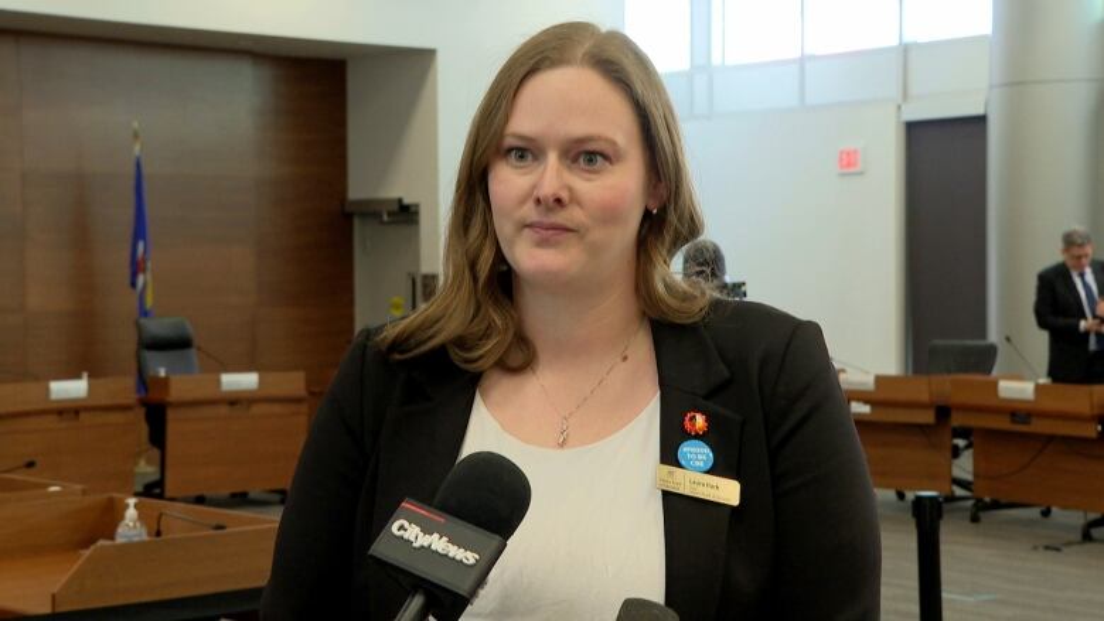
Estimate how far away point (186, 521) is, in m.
4.328
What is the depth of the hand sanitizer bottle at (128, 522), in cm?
435.9
